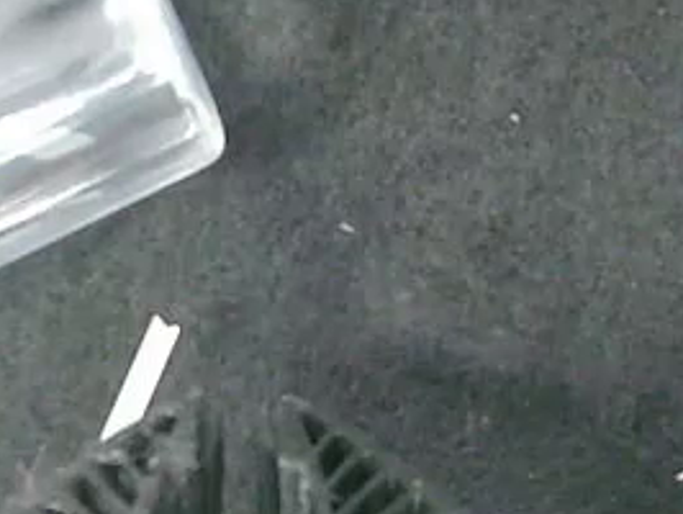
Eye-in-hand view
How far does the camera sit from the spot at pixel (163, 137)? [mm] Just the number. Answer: 139
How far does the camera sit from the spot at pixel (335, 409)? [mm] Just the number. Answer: 140
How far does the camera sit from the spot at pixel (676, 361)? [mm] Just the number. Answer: 142
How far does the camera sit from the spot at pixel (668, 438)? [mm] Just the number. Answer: 141
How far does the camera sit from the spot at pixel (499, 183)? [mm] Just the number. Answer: 142
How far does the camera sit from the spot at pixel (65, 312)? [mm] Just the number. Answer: 140
